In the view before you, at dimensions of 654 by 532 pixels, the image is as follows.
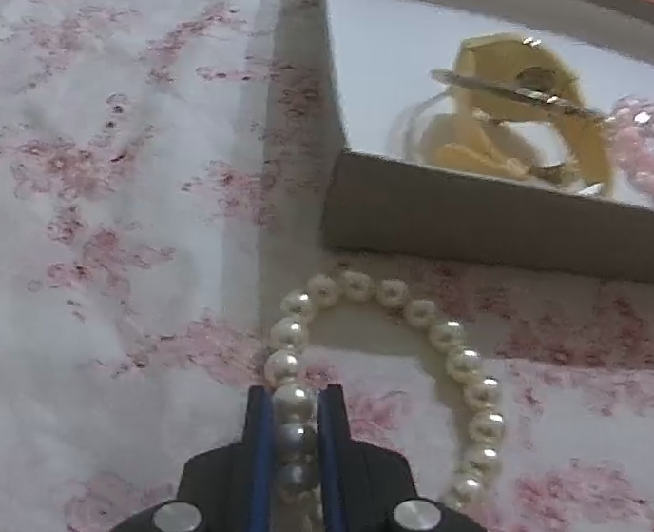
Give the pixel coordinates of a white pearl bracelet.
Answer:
(483,393)

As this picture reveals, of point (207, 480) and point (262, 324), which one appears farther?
point (262, 324)

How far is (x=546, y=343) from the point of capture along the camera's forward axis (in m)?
0.161

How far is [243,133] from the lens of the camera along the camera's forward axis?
195 mm

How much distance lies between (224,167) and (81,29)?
0.113 metres

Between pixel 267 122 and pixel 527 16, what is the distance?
0.193 metres

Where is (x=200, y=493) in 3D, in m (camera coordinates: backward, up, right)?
(-0.083, -0.035, -0.019)

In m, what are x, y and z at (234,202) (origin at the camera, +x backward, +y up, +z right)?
(-0.174, 0.019, -0.028)

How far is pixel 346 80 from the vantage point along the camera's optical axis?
226 mm

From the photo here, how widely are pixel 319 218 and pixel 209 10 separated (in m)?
0.138

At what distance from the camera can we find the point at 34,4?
0.781 feet

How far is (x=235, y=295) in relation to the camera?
0.500 ft

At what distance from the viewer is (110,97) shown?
0.197 metres

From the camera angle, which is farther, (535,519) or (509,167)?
(509,167)

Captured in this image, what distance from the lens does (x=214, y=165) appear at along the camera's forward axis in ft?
0.599

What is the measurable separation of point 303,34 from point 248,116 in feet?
0.231

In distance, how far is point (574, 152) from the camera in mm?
195

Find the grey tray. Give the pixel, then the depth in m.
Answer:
(583, 234), 0.162 m

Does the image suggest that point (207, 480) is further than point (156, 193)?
No
